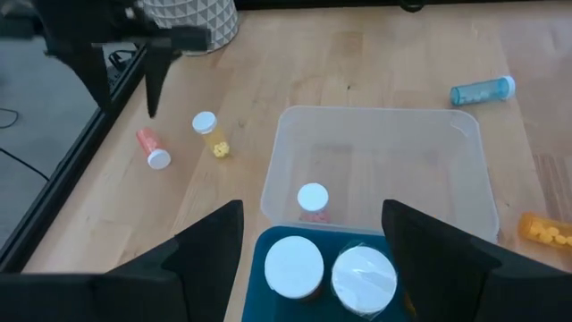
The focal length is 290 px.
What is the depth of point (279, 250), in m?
0.222
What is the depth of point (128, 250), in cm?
31.6
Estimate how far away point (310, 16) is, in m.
0.491
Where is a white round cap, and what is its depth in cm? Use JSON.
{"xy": [295, 262], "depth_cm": 21.6}
